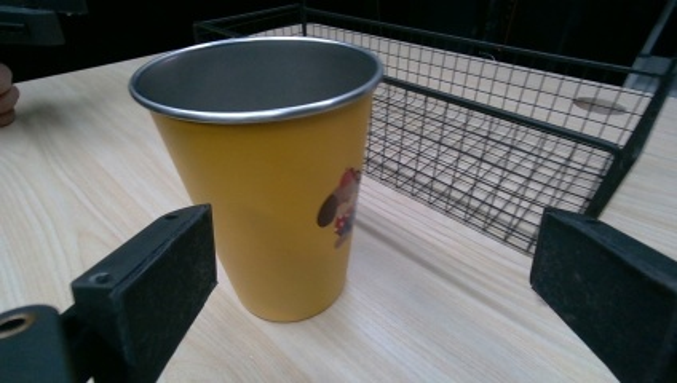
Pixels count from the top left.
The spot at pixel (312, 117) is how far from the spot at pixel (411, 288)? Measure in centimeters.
12.0 cm
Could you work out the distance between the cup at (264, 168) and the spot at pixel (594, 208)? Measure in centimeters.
15.1 cm
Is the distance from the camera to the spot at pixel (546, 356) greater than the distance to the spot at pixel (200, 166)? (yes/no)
yes
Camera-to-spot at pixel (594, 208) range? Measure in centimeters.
15.9 cm
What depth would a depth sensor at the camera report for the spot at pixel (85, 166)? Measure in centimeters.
27.7 cm
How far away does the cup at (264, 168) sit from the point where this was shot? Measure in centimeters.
10.5 cm
